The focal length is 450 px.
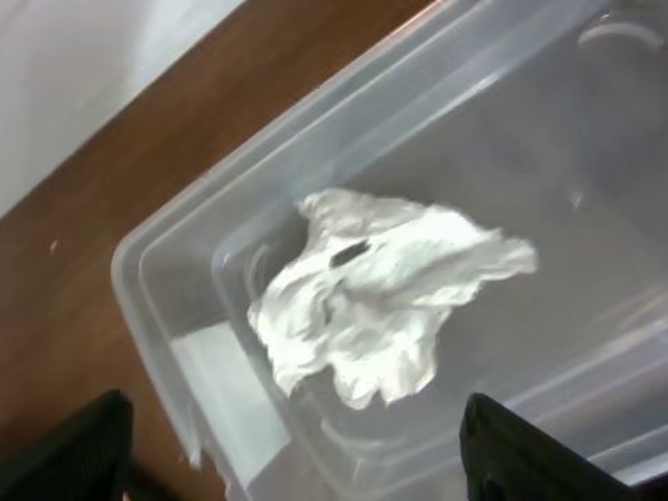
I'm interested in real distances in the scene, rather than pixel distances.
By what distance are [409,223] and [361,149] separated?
0.067 m

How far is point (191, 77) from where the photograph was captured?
0.323 meters

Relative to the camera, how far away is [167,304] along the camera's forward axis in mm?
231

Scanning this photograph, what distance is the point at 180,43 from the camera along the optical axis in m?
0.310

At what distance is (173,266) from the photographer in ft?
0.810

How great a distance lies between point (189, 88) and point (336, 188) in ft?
0.458

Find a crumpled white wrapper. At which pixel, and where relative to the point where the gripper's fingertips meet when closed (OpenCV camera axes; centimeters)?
(388, 299), offset (3.8, -0.8, 15.2)

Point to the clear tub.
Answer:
[173, 292]

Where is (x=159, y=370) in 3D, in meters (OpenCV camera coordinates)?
(-0.084, 0.058, 0.210)

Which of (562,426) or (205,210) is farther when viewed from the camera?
(562,426)

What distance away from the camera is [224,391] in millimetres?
237

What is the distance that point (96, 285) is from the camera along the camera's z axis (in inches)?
13.37

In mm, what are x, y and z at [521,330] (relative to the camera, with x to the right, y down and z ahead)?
(106, 46, 268)

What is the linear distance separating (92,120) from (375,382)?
277mm

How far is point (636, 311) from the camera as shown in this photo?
10.04 inches

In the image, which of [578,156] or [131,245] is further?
[578,156]

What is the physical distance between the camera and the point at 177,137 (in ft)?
1.068

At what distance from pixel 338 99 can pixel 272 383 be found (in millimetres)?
176

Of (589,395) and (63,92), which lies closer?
(589,395)
